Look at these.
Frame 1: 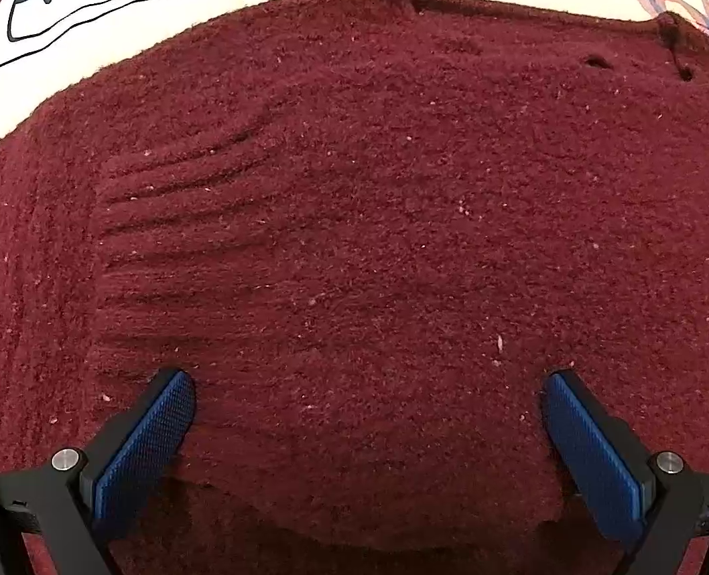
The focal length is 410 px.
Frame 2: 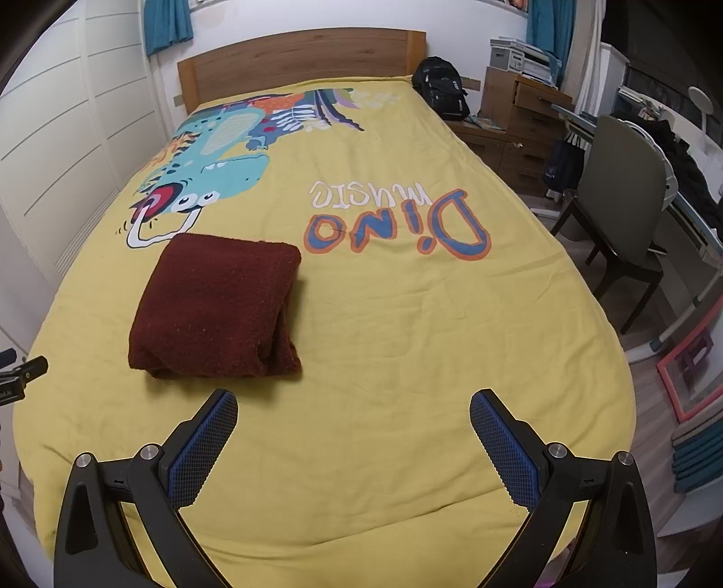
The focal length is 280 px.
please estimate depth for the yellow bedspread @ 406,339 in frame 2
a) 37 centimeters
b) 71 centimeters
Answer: a
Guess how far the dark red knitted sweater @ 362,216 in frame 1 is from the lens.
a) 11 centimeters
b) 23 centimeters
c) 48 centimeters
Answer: a
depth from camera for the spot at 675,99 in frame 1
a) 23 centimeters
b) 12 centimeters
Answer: b
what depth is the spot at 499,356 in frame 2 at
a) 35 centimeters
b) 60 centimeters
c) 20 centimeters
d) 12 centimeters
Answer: a
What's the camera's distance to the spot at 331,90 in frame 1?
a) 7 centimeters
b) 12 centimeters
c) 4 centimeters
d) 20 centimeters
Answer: b
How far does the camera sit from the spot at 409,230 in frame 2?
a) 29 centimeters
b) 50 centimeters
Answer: b
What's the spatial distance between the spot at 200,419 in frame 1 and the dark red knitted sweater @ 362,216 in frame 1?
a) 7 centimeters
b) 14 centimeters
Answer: a
